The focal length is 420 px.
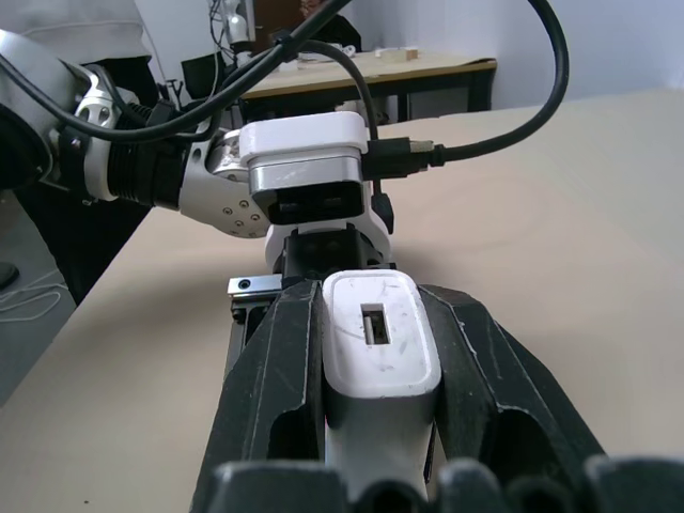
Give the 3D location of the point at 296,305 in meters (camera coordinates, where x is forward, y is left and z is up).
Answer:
(0.079, 0.007, -0.009)

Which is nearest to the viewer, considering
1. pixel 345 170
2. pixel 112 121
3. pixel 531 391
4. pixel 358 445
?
pixel 531 391

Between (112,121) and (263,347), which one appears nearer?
(263,347)

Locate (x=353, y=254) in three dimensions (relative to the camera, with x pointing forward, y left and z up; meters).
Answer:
(0.185, -0.007, 0.000)

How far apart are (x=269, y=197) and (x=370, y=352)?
97 mm

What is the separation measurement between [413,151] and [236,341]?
0.115 meters

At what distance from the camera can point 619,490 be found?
0.152 feet

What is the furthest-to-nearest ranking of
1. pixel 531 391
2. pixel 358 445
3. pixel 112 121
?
pixel 112 121 → pixel 358 445 → pixel 531 391

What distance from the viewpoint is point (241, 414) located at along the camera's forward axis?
0.059 m

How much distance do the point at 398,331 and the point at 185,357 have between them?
0.639 feet

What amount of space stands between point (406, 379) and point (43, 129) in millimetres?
254

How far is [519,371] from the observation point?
0.064m

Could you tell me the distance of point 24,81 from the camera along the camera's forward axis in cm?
20.5

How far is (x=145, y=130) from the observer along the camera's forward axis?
17.6 cm

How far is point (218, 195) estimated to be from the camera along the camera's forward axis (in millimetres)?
251

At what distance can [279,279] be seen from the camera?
211 millimetres

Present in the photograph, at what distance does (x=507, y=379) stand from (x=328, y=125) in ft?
0.403

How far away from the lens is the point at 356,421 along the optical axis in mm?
77

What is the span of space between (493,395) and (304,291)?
1.65 inches

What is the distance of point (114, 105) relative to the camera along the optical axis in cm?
24.1

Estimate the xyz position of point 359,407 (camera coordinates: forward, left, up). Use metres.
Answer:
(0.075, -0.004, -0.027)

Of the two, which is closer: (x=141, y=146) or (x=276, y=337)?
(x=276, y=337)

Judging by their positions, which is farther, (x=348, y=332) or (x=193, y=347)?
(x=193, y=347)
